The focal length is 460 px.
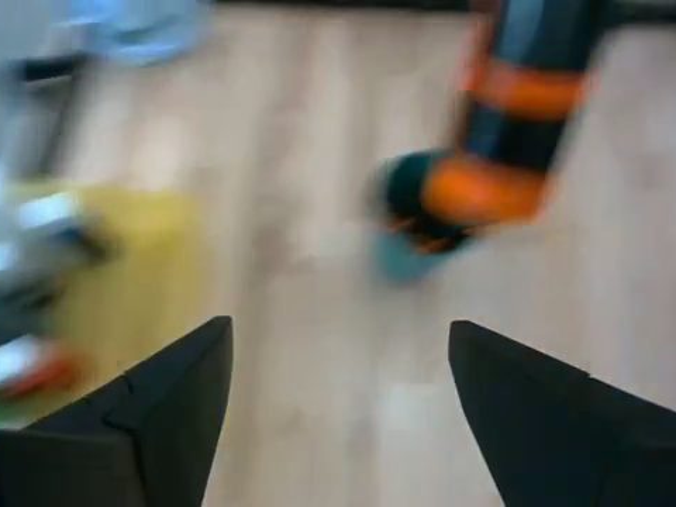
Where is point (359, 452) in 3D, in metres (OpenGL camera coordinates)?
(0.018, -0.171, -0.390)

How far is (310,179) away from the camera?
478 mm

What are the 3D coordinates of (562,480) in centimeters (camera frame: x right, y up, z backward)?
(3.4, -3.4, -7.1)

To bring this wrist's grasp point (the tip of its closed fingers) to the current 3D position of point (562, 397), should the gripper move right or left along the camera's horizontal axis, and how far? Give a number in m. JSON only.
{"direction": "right", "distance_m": 0.032}

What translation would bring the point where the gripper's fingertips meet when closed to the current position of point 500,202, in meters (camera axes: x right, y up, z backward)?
(0.047, 0.035, -0.031)

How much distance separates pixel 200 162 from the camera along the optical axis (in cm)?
47.6

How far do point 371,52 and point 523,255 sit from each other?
0.288 metres

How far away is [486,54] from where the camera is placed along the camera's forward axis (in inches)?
4.94

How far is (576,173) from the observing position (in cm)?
50.0

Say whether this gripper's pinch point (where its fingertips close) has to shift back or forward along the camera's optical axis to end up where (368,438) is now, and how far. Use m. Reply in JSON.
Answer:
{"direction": "forward", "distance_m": 0.285}

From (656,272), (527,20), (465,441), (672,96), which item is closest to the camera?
(527,20)

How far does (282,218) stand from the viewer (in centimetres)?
46.0

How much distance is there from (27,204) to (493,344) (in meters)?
0.377

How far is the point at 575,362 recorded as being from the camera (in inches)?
16.96

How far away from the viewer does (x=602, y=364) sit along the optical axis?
0.432 metres

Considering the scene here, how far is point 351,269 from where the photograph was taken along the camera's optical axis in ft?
1.465

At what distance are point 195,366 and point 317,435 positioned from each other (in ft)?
1.126

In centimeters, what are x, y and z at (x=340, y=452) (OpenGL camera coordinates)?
(0.1, -17.1, -38.9)

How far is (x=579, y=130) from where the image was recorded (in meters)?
0.519

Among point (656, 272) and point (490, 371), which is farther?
point (656, 272)

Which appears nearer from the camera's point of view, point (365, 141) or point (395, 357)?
point (395, 357)

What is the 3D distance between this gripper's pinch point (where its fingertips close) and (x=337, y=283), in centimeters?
33.1

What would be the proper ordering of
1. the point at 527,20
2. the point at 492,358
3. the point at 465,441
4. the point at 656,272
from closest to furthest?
the point at 492,358
the point at 527,20
the point at 465,441
the point at 656,272

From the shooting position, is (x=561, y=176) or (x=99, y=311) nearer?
(x=99, y=311)

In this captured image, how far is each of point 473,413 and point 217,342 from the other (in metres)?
0.055

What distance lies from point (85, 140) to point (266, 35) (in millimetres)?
243
